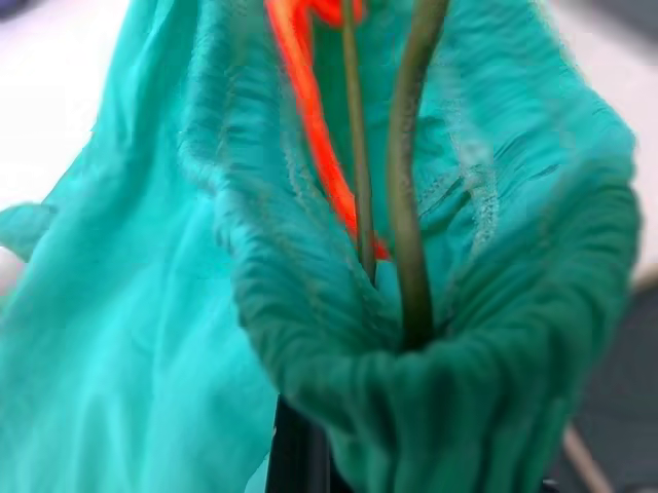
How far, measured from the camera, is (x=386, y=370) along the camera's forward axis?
6.9 centimetres

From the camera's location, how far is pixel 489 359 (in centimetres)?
7.8

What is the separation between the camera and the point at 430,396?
0.225 ft

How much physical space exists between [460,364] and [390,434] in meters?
0.019

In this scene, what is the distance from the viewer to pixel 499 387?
75 millimetres

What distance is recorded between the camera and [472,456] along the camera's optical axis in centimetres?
7.0

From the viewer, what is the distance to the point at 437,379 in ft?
0.231

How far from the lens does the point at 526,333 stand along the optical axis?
85mm

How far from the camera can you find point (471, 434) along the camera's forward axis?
71 mm

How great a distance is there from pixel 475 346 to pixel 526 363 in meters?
0.011

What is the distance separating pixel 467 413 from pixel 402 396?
0.044ft

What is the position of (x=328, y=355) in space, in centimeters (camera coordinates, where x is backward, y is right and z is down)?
(-7.7, 0.1, 2.1)

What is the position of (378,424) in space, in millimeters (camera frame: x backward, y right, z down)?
(-66, 9, 29)

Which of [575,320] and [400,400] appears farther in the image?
[575,320]

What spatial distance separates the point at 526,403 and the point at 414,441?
0.027 meters

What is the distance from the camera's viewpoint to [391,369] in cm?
6.9

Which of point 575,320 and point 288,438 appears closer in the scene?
point 288,438

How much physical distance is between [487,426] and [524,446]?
1.1cm

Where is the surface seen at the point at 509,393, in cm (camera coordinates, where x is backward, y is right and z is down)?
(-7.6, 3.5, 2.8)
